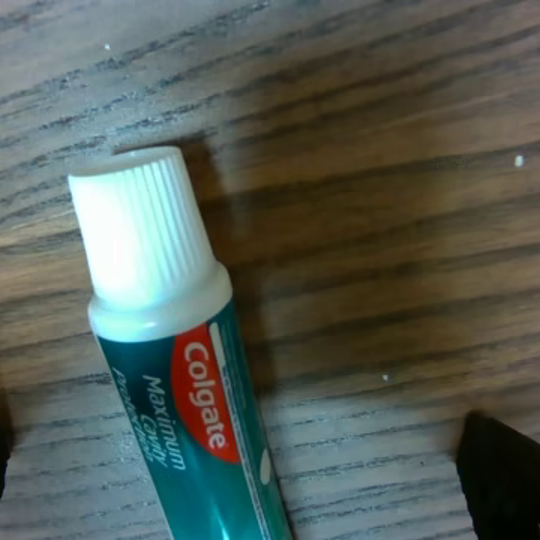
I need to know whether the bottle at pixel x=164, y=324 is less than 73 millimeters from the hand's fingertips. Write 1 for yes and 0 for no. 1
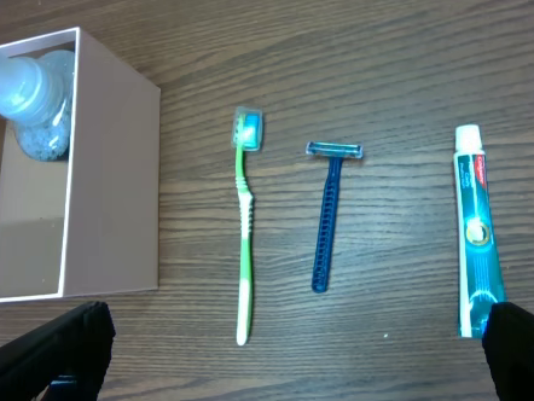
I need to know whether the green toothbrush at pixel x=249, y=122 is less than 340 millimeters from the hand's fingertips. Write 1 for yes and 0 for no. 1
